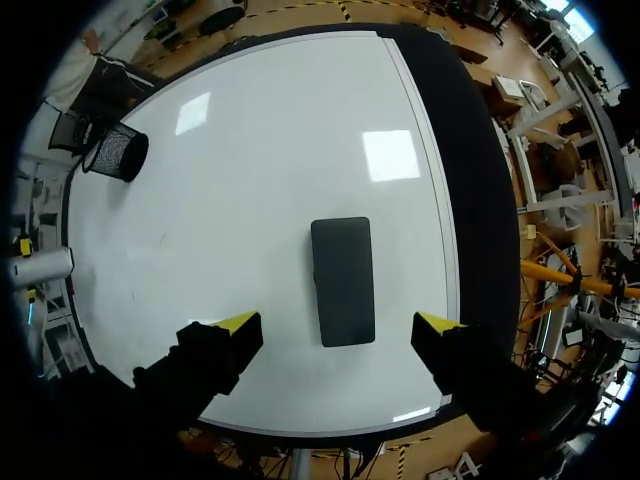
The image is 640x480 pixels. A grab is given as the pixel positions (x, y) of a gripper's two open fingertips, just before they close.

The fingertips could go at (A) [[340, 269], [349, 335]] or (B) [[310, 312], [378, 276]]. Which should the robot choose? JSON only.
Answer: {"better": "B", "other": "finger_hits_object"}

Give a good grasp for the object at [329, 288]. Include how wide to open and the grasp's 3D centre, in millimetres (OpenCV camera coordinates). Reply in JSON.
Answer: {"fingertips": [[307, 281], [379, 275]], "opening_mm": 68, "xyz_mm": [10, 36, 193]}

